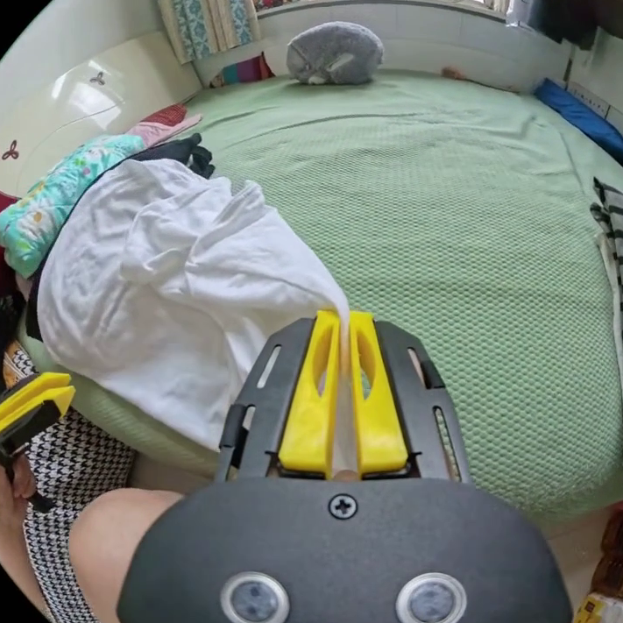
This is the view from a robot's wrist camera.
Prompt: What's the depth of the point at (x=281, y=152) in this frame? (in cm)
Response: 43.9

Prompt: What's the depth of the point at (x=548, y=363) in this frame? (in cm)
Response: 15.6

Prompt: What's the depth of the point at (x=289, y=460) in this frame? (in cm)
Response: 5.9

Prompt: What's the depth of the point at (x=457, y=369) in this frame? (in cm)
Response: 18.6

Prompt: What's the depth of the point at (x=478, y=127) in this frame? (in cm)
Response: 39.6

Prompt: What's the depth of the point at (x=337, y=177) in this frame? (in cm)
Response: 36.1

